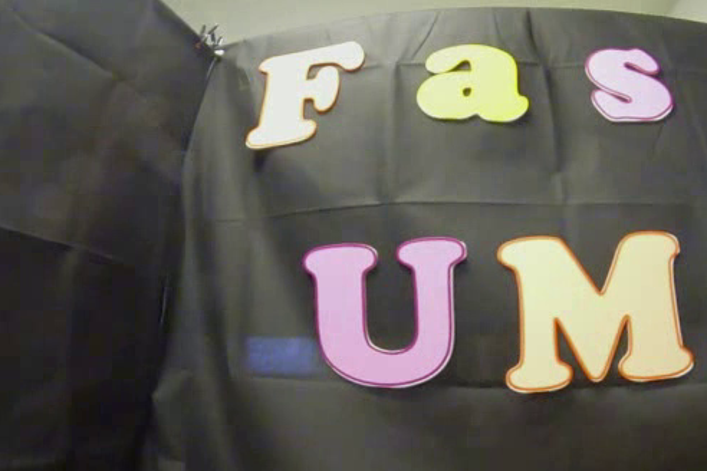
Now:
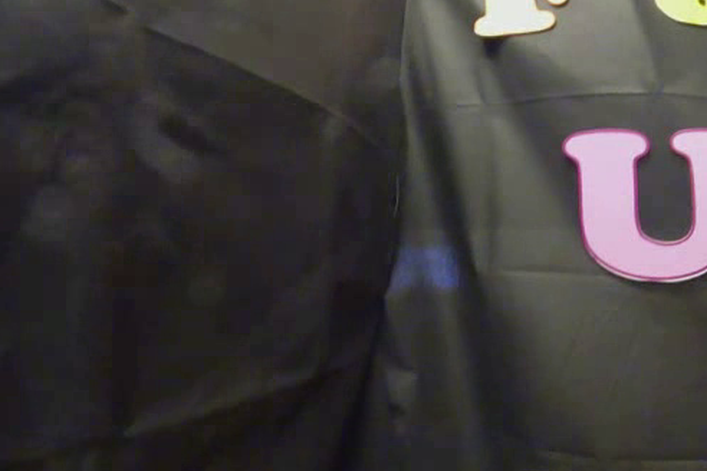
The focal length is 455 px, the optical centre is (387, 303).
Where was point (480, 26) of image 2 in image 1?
[251, 138]
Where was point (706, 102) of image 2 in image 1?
[441, 207]
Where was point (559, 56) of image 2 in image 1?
[312, 168]
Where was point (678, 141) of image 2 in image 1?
[405, 252]
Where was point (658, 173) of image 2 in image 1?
[386, 285]
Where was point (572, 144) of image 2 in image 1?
[311, 259]
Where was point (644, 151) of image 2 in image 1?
[372, 264]
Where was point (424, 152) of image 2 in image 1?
[192, 263]
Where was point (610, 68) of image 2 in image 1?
[353, 178]
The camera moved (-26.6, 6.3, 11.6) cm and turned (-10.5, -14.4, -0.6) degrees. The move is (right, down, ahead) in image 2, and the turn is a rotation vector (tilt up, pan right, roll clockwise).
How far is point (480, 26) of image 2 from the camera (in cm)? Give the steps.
Match in image 1: (251, 138)
Lens distortion: too large to triangulate
Estimated depth ≈ 79.7 cm
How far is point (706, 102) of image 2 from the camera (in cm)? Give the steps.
Match in image 1: (441, 207)
Lens distortion: too large to triangulate
Estimated depth ≈ 57.9 cm
